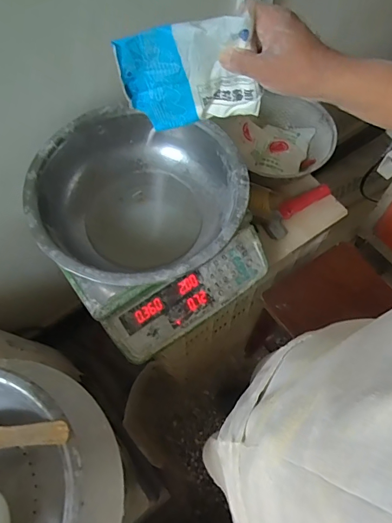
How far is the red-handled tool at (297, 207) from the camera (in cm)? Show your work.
Edge pixels: (269, 235), (324, 184)
Actual size across the view ≈ 15.8 cm
Size in the image = √((324 − 269)² + (235 − 184)²) = 75 px
Focal length ≈ 400 px
Depth = focal length × actual size ÷ size in the image = 400 × 15.8 ÷ 75 = 84.3 cm
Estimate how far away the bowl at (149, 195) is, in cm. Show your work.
Edge pixels: (23, 195), (248, 195)
Actual size across the view ≈ 37.1 cm
Size in the image = 248 − 23 = 225 px
Depth = focal length × actual size ÷ size in the image = 400 × 37.1 ÷ 225 = 66.0 cm
